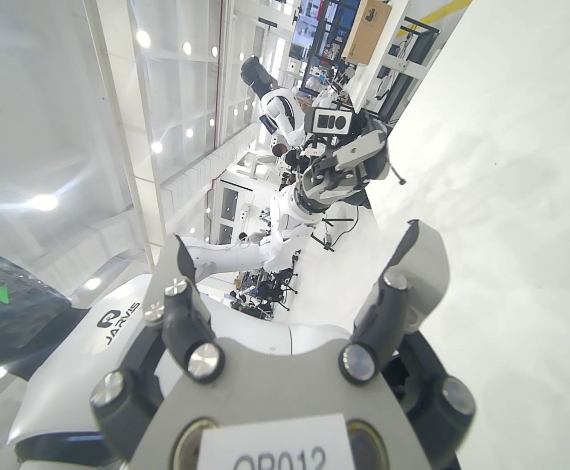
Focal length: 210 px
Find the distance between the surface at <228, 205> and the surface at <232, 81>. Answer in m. roughly 3.402 m
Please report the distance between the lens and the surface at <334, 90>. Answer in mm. About 1336 mm.
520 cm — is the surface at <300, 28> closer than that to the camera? yep
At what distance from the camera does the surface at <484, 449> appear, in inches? Close to 6.2 in.
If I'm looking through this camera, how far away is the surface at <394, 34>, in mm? That's 1079 mm.
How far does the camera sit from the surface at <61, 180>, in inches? I'd estimate 123.9 in.
